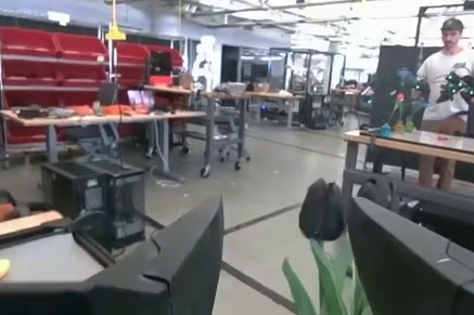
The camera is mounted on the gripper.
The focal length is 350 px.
The green leaf @ x=300, y=296 within 40 centimeters of the fingers' ends? Yes.
